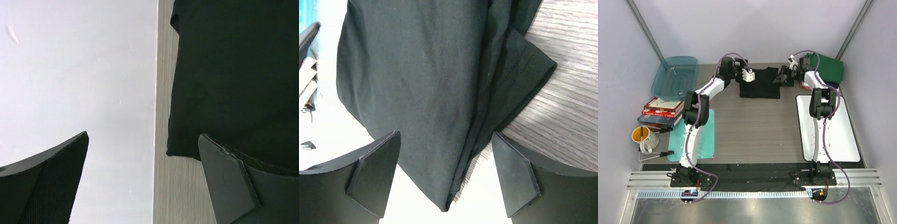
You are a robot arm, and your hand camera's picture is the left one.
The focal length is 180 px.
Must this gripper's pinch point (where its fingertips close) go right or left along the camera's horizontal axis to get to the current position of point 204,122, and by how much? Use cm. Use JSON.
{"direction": "right", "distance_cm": 6.7}

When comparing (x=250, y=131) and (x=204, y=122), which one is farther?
(x=204, y=122)

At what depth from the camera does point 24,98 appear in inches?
8.59

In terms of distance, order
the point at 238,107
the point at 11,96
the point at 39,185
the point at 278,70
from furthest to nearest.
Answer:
the point at 11,96 → the point at 238,107 → the point at 278,70 → the point at 39,185

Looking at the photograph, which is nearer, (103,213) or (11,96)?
(11,96)

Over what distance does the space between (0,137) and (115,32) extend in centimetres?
20.7

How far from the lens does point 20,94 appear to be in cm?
21.6

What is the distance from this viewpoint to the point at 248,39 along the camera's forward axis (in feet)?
0.589

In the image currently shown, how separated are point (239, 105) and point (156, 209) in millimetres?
250

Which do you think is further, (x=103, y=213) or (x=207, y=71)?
(x=103, y=213)

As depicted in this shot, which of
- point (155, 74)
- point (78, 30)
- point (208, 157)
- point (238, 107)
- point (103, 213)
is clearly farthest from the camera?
point (155, 74)

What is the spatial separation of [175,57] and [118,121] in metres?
0.135

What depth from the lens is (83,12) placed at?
0.829 feet

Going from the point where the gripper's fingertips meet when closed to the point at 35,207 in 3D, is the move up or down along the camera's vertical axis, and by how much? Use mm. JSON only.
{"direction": "down", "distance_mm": 21}

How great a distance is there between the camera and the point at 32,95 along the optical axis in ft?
0.731

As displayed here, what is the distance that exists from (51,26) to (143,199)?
30.9cm

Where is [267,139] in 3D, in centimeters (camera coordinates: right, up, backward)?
(10.7, -2.4, -16.4)

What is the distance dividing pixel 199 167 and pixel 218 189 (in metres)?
0.143

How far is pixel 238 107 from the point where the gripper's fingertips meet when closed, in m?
0.103

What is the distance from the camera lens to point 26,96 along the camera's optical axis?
22.0 cm

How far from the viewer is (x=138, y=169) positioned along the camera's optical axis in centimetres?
32.3

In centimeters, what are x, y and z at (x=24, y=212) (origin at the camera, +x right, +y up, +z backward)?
(-4.8, -3.7, -6.9)

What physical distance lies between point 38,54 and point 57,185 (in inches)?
7.57

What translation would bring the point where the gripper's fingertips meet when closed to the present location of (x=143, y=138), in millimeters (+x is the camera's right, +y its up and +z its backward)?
(-9, -27, -176)

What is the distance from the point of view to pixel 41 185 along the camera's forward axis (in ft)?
0.261

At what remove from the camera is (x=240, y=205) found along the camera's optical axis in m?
0.086

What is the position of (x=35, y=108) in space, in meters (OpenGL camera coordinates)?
(-0.142, 0.006, -0.226)
